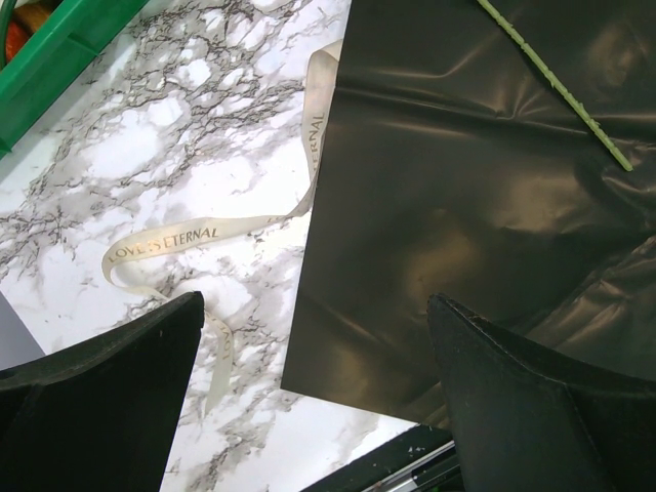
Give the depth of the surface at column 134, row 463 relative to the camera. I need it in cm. About 9.9 cm.
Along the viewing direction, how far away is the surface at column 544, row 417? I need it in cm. About 6.9 cm.
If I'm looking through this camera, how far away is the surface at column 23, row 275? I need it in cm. About 39.0 cm.
